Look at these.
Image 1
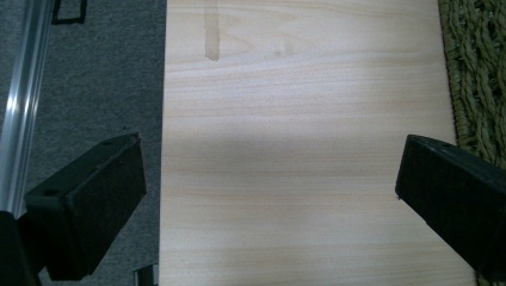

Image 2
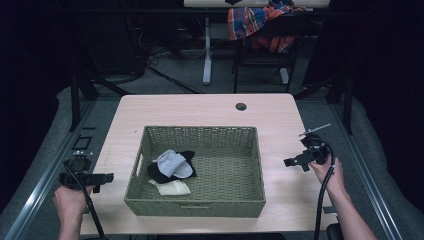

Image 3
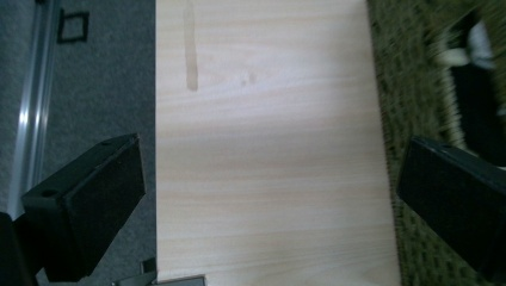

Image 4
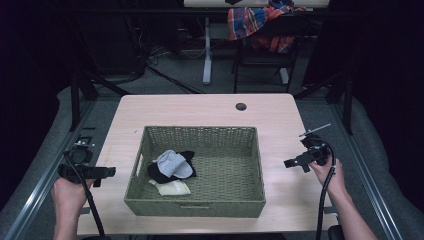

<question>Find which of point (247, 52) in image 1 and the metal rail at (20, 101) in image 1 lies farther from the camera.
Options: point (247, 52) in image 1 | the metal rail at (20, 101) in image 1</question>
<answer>the metal rail at (20, 101) in image 1</answer>
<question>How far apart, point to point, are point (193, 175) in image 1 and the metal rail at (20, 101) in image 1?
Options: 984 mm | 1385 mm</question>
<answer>984 mm</answer>
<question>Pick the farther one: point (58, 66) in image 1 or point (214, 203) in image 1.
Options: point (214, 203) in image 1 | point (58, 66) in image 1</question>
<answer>point (58, 66) in image 1</answer>
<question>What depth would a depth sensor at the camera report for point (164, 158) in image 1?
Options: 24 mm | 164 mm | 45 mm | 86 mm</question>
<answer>164 mm</answer>
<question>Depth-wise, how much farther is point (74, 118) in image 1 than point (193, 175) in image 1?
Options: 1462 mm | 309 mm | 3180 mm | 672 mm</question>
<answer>672 mm</answer>
